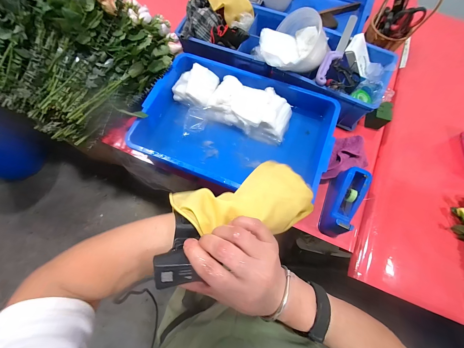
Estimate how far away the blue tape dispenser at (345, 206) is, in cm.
60.8
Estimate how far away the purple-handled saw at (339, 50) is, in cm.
70.5
